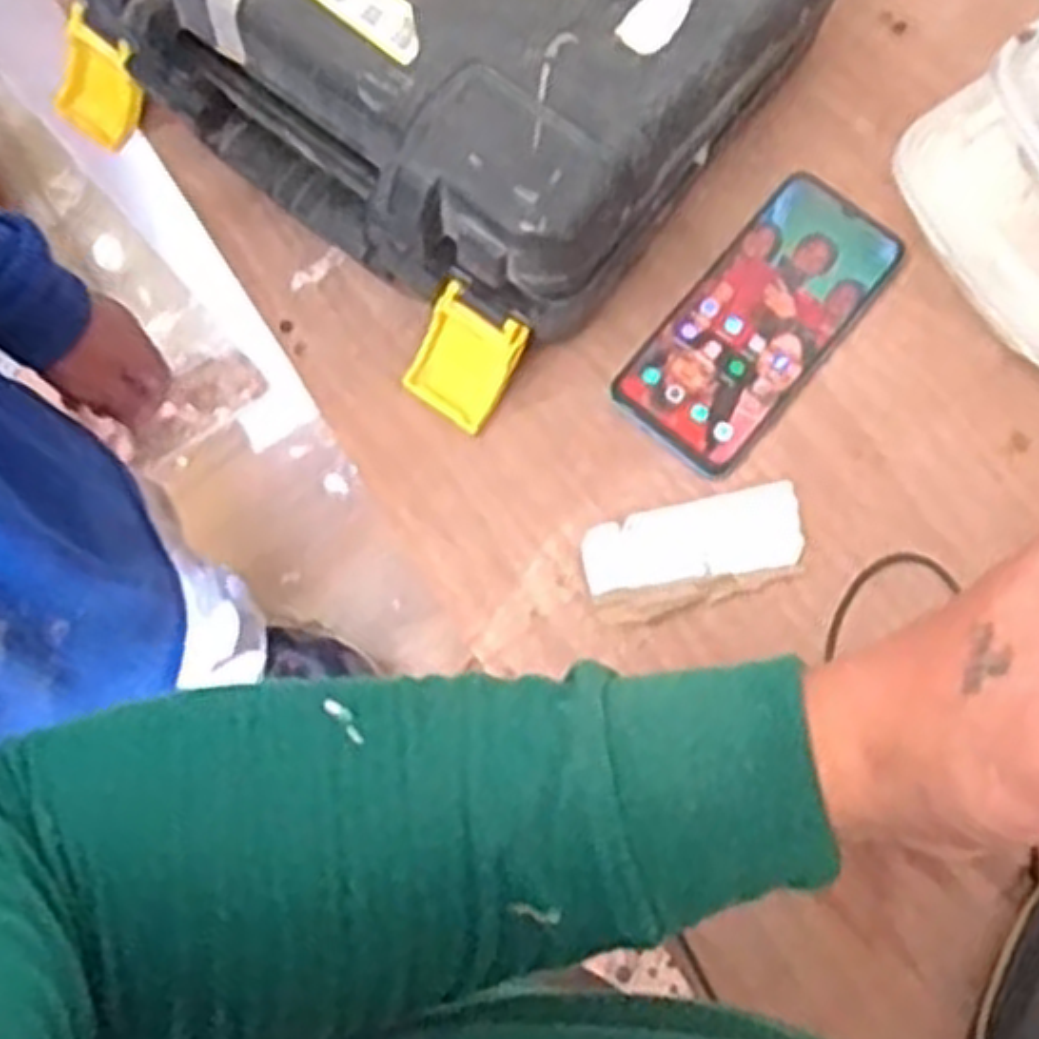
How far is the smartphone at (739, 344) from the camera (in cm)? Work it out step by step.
Edge pixels: (858, 208), (661, 440)
Physical size across the view ≈ 15.7 cm
Apparent size = sqrt((858 - 661)^2 + (440 - 208)^2) = 304 px
Focal length ≈ 1350 px
Distance = focal length * physical size / apparent size = 1350 * 15.7 / 304 = 69.7 cm
